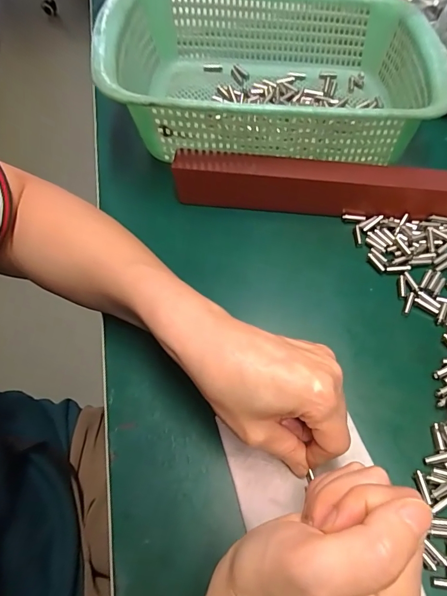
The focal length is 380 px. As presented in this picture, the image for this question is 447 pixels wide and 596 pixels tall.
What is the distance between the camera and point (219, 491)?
228 mm

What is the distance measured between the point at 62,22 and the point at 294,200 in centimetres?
233.3

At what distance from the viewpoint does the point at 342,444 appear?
191mm

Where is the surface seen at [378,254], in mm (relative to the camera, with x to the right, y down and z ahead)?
(138, -35, 320)

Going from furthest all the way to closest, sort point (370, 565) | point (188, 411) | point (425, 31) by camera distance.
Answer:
point (425, 31), point (188, 411), point (370, 565)

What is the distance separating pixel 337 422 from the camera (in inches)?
7.35

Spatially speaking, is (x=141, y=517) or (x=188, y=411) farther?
(x=188, y=411)

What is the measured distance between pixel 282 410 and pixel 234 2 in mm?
433

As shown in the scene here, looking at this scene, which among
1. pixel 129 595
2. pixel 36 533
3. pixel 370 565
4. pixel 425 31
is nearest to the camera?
pixel 370 565

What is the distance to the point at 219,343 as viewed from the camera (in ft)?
0.682

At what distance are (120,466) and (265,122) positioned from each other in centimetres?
28.2

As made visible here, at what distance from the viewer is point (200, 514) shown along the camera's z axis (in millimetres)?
221

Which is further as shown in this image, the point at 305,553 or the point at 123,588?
the point at 123,588

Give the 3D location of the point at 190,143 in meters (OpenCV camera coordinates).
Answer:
(-0.020, -0.124, 0.357)

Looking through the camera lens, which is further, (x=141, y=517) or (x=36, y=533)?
(x=36, y=533)

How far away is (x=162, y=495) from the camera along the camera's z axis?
9.13 inches

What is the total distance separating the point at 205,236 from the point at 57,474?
0.836 feet

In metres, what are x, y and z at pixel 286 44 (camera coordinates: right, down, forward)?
(0.079, -0.272, 0.466)

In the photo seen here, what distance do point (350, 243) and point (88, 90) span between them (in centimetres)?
239.0

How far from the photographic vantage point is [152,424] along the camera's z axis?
0.260 metres

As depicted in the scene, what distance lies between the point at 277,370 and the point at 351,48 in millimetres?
422

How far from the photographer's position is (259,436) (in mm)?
201

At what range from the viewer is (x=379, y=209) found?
0.346m
